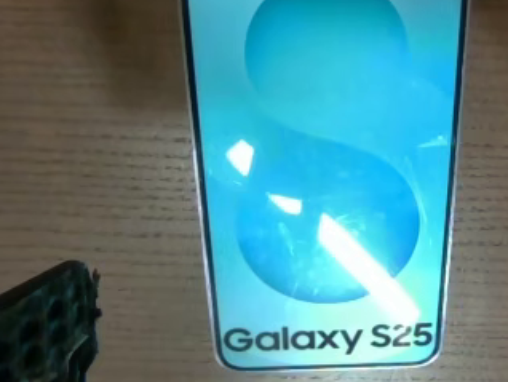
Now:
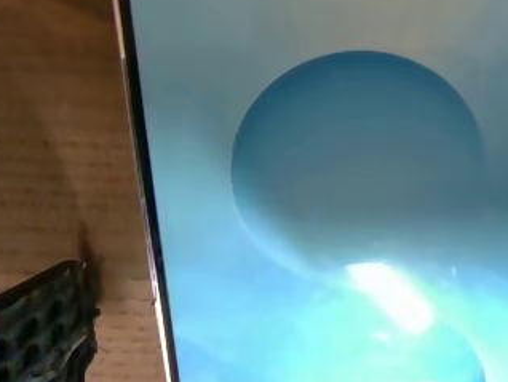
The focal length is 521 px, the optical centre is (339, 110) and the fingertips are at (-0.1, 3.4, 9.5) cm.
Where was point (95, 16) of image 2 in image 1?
out of view
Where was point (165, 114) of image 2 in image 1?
[203, 20]
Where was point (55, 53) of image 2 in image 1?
out of view
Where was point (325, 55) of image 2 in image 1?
out of view
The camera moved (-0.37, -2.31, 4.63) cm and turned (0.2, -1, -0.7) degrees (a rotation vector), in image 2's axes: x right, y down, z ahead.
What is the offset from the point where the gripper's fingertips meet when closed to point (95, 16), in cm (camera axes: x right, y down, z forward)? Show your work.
Same point in image 1: out of view, so can't triangulate
Depth by eye ≈ 8.0 cm
Right of the camera = (x - centre x) * depth / focal length = (95 - 339) * 8.0 / 521 = -3.7 cm
Down from the camera = (y - centre y) * depth / focal length = (16 - 110) * 8.0 / 521 = -1.4 cm
From the fingertips = (right, down, depth) - fingertips = (-3.7, -1.4, 8.0) - (-0.1, 3.4, 9.5) = (-3.6, -4.8, -1.5) cm
Between the fingers? no
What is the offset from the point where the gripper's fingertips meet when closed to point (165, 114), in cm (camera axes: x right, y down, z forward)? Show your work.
Same point in image 1: (203, 20)
Lens distortion: small
Corrected for the turn = (203, 20) rotated by (-0.2, 1, 0.7) degrees = (214, 21)
Parallax in y = 21 - 114 = -93 px
Pixels from centre = 21 - 110 = -89 px
Depth = (focal length * move down - pixels from centre * move ahead) / parallax = (521 * (-2.31) - (-89) * 4.63) / (-93) = (-1203.51 - (-412.07)) / (-93) = -791.44 / (-93) = 8.5 cm
Right of the camera = (x - centre x) * depth / focal length = (165 - 339) * 8.5 / 521 = -2.8 cm
Down from the camera = (y - centre y) * depth / focal length = (114 - 110) * 8.5 / 521 = 0.1 cm
From the fingertips = (right, down, depth) - fingertips = (-2.8, 0.1, 8.5) - (-0.1, 3.4, 9.5) = (-2.7, -3.3, -1.0) cm
Between the fingers? no
